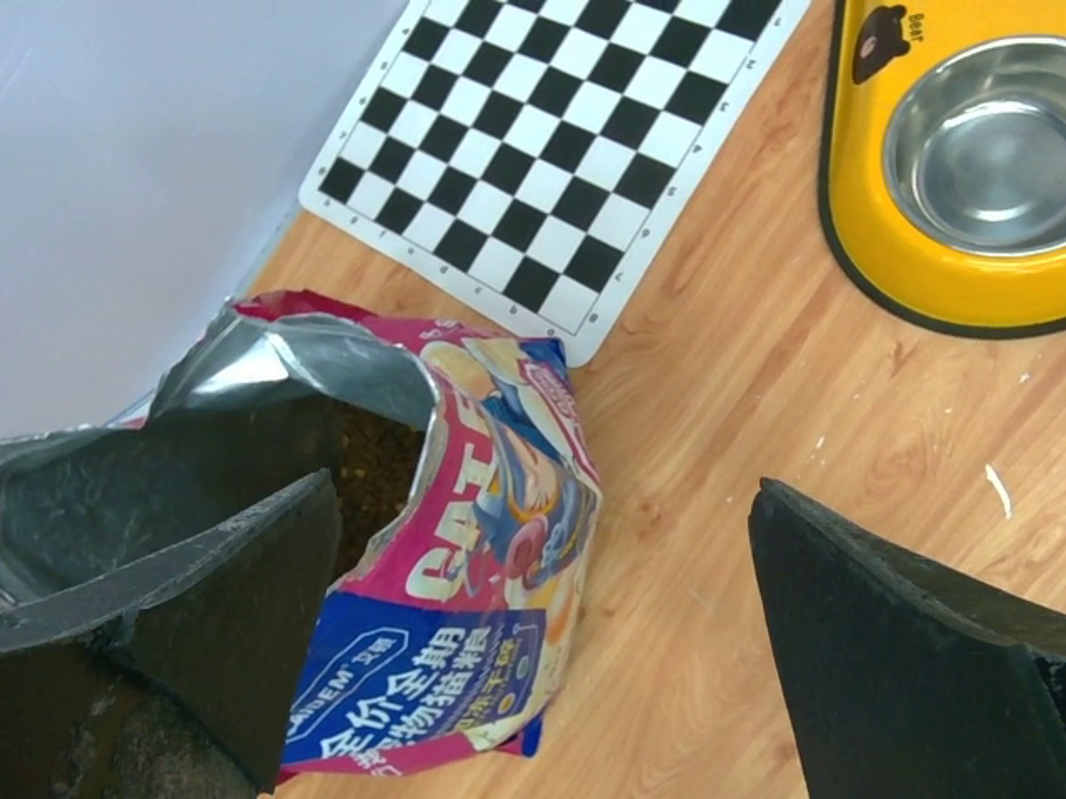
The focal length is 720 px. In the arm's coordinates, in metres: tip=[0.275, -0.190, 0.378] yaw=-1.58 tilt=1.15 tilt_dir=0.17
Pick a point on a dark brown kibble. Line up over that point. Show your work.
Dark brown kibble: pixel (382, 445)
Spot straight below the gripper: (750, 545)
Gap right in the image ≈ -0.222 m
Gap up in the image ≈ 0.063 m
Image right, in the arm's axes = (cos(yaw), sin(yaw)) = (cos(-1.58), sin(-1.58)) = (-0.009, -1.000)
Image up, in the arm's axes = (-sin(yaw), cos(yaw)) = (1.000, -0.009)
Move = gap right × image right + gap up × image up = -0.222 × (-0.009, -1.000) + 0.063 × (1.000, -0.009) = (0.065, 0.221) m
New position = tip + move = (0.275, -0.190) + (0.065, 0.221) = (0.340, 0.031) m
Length of the move = √(0.065² + 0.221²) = 0.230 m
Lined up before moving (within 0.02 m)? 0.230 ≥ 0.02, so no
